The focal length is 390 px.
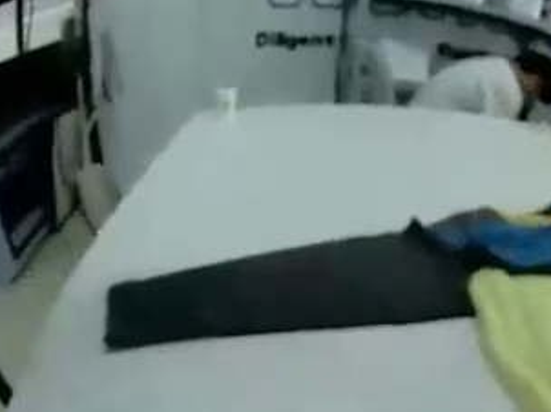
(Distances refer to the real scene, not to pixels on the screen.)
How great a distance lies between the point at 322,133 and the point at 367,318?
32.3 cm

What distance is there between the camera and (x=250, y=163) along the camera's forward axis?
43.7 cm

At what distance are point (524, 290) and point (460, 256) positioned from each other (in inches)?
2.25

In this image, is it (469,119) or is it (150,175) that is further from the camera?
(469,119)

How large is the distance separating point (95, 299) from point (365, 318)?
197 mm

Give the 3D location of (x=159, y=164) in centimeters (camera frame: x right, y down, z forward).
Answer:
(-14.1, -5.4, 46.0)

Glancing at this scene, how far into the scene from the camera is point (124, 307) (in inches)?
10.10

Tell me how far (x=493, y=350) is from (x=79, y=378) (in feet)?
0.851

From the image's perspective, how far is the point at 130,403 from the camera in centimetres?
18.9

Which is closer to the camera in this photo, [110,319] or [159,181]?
[110,319]

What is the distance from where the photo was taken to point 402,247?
288mm

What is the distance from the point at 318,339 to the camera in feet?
0.714

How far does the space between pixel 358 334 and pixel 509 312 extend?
0.344 feet

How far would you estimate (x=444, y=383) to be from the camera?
0.592 ft

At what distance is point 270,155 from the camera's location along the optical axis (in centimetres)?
45.0

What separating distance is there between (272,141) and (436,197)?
223mm

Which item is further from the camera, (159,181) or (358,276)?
(159,181)

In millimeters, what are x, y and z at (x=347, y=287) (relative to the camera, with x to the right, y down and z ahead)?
(48, 54, 254)

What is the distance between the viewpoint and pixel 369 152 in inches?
17.73

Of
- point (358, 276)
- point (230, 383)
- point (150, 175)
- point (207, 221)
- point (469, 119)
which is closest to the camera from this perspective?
point (230, 383)

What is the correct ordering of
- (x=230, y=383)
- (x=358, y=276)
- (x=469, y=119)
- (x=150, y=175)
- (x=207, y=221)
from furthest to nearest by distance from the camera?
1. (x=469, y=119)
2. (x=150, y=175)
3. (x=207, y=221)
4. (x=358, y=276)
5. (x=230, y=383)

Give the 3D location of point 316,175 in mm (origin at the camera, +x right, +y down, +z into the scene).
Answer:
(41, -31, 399)

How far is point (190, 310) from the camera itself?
24.8 centimetres
